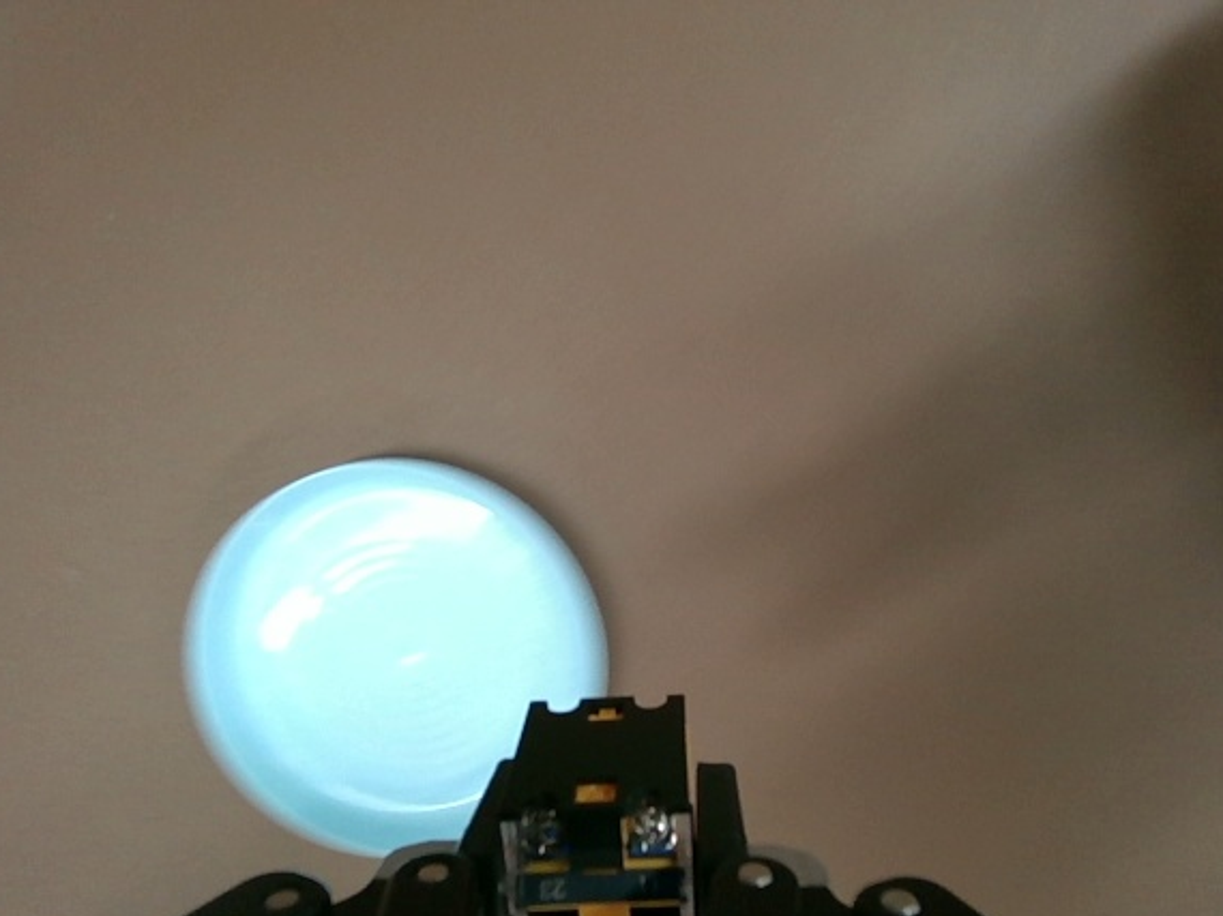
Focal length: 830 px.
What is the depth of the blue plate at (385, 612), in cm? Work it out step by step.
Real size ≈ 18.4 cm
Edge pixels: (239, 787), (524, 506)
Size in the image = √((524 - 239)² + (787 - 506)²) = 400 px
Distance from the camera = focal length · real size / size in the image = 830 · 18.4 / 400 = 38.2 cm
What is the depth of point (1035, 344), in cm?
36.1
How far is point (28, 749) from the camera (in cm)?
39.8
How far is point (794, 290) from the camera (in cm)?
35.9
